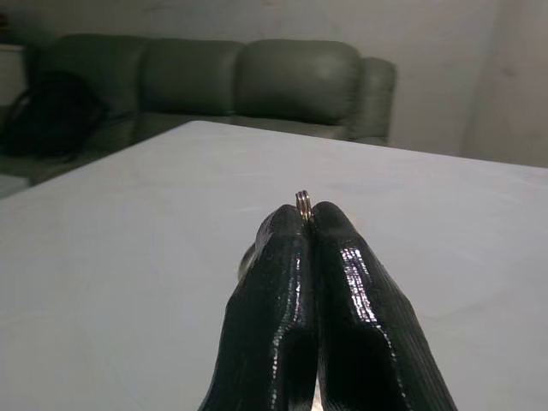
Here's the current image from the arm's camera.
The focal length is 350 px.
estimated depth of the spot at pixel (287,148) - 81 centimeters.
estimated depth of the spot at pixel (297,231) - 8 centimeters.
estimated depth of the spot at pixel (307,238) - 8 centimeters.
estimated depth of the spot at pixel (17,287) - 26 centimeters.
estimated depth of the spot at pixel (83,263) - 30 centimeters.
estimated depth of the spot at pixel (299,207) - 10 centimeters.
